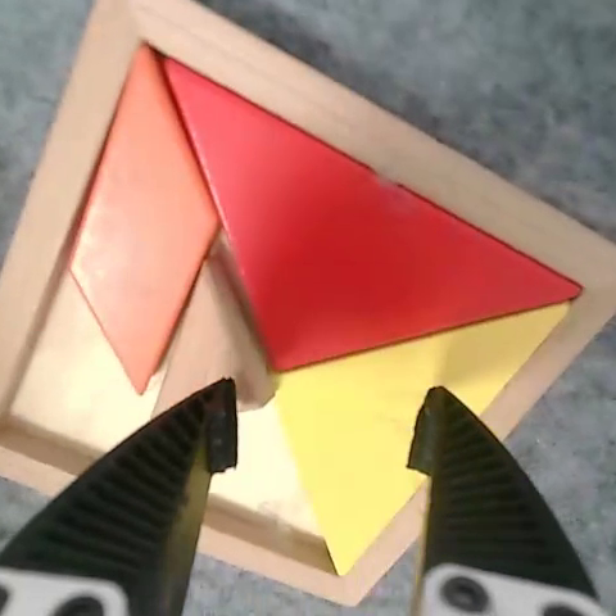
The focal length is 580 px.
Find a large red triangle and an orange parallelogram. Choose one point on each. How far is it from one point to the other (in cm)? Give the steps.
Large red triangle: pixel (350, 256), depth ≈ 12.6 cm
Orange parallelogram: pixel (143, 218), depth ≈ 12.6 cm
Difference across the image ≈ 4.6 cm
Depth difference = 12.6 - 12.6 = 0.0 cm
Straight-line distance = √(difference across the image² + depth difference²) = √(4.6² + 0.0²) = 4.6 cm
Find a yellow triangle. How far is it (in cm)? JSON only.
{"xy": [401, 410], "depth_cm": 14.4}
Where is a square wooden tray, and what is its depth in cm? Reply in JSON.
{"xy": [55, 232], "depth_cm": 12.7}
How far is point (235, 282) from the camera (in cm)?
13.4
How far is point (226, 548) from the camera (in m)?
0.165
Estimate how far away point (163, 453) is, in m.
0.103
